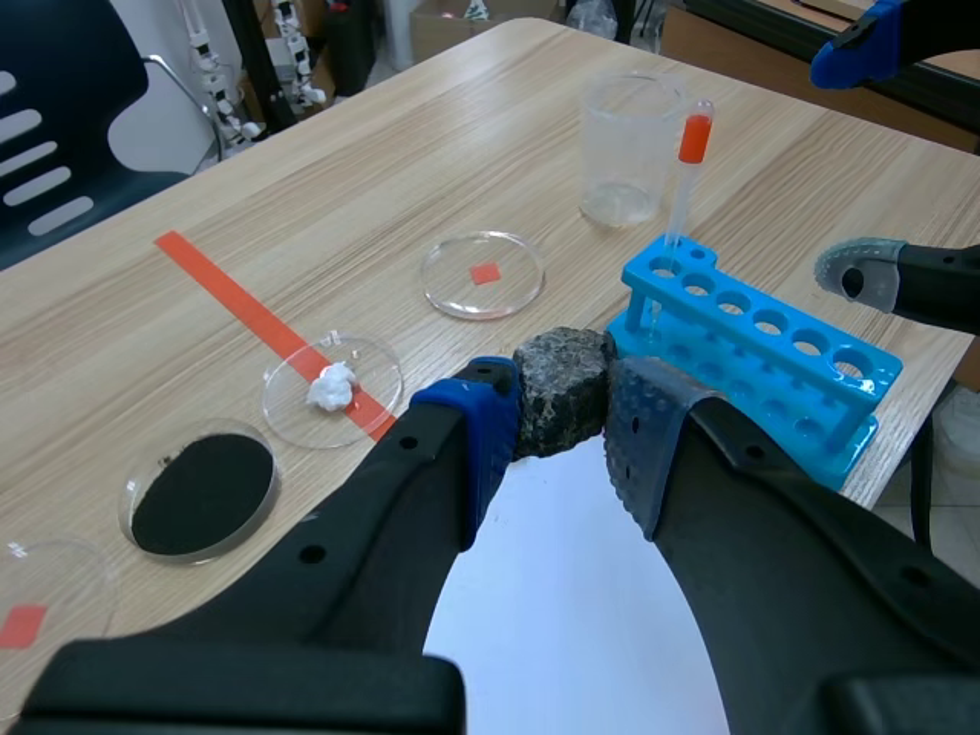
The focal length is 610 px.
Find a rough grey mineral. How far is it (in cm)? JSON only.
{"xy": [562, 366], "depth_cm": 14.4}
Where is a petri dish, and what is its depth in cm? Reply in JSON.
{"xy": [484, 274], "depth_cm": 45.0}
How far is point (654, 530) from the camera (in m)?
0.128
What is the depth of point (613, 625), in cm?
29.0
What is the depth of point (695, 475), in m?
0.108
